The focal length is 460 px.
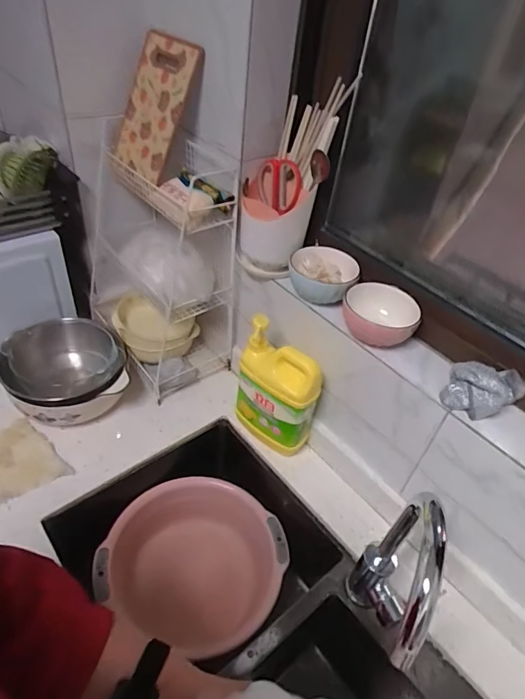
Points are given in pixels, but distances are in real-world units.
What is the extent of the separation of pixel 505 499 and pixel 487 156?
1.005 m

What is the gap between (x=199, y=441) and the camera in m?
0.896

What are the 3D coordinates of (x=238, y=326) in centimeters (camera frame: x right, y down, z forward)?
(-4.9, -4.8, 94.3)

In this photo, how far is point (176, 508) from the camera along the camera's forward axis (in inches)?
35.47

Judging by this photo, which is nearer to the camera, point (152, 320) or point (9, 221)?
point (9, 221)

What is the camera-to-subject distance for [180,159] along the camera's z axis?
873 millimetres

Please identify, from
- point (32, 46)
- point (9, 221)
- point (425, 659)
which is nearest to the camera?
point (425, 659)

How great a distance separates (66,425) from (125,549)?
260 mm

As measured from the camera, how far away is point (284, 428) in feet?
2.614

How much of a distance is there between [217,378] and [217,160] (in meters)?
0.442

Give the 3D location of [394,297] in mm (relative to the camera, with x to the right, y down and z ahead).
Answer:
(205, -81, 708)

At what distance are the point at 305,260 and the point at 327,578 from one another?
1.688 feet

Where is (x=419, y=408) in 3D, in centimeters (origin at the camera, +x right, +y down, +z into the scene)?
(22.7, 8.6, 65.9)

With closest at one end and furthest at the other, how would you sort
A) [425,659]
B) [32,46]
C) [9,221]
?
[425,659] < [9,221] < [32,46]

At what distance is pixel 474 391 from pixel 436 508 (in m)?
0.187

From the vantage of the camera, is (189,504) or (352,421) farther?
(189,504)

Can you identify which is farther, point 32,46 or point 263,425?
point 32,46

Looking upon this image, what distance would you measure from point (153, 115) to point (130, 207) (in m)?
0.260

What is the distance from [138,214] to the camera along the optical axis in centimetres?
103.4

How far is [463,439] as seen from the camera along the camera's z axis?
1.991 ft

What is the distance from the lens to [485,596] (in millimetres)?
668

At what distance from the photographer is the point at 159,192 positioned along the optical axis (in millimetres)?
754

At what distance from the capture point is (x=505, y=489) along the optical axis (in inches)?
23.28
